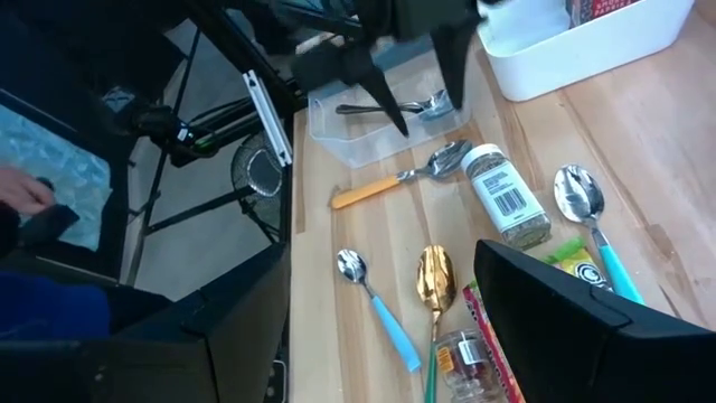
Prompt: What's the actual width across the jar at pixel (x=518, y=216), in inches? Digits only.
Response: 1.7

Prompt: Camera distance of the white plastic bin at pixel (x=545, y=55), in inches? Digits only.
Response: 14.7

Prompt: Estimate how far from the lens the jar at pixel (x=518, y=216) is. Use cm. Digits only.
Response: 32.6

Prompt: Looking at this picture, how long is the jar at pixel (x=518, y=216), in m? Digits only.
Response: 0.111

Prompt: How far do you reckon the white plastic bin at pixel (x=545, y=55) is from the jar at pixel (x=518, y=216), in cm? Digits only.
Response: 17.7

